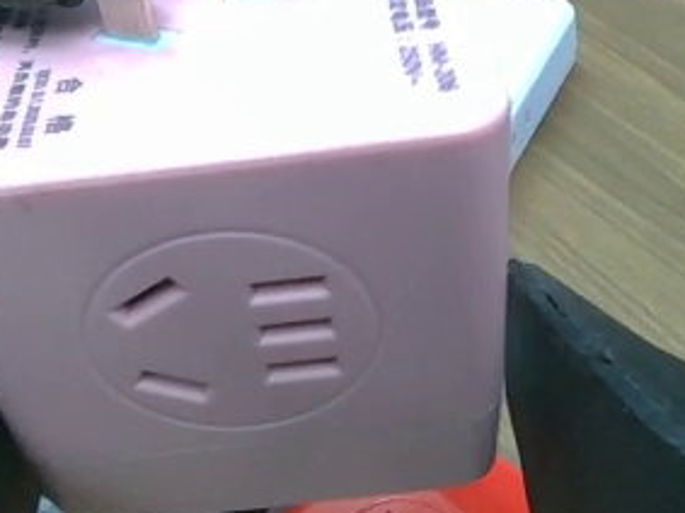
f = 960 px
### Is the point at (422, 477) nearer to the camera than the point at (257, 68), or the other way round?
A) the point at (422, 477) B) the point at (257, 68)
B) the point at (257, 68)

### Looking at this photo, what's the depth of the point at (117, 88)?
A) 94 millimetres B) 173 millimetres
A) 94 millimetres

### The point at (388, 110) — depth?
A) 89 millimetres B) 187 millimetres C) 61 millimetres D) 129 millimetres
A) 89 millimetres

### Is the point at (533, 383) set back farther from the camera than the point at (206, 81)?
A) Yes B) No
A) Yes

